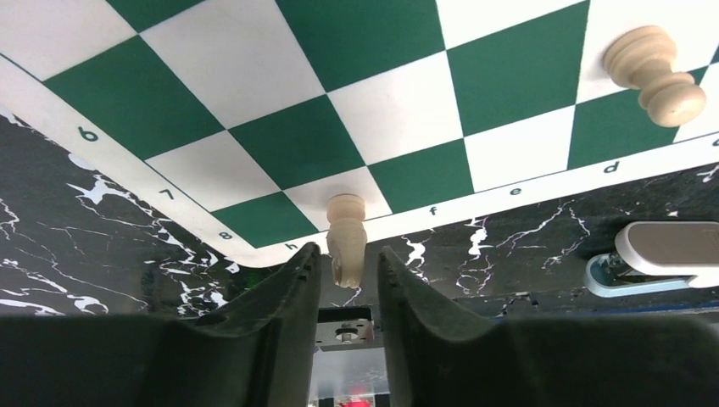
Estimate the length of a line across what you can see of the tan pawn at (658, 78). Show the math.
Physical size ≈ 2.9 cm
Edge pixels: (622, 36), (693, 118)
Apparent size = sqrt((693 - 622)^2 + (118 - 36)^2) = 108 px
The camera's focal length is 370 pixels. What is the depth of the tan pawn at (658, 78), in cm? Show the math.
Distance from the camera = focal length * physical size / apparent size = 370 * 2.9 / 108 = 9.9 cm
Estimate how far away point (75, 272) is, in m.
0.209
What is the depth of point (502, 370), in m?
0.038
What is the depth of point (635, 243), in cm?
18.0
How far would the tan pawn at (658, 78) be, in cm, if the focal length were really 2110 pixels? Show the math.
Distance from the camera = focal length * physical size / apparent size = 2110 * 2.9 / 108 = 56.7 cm
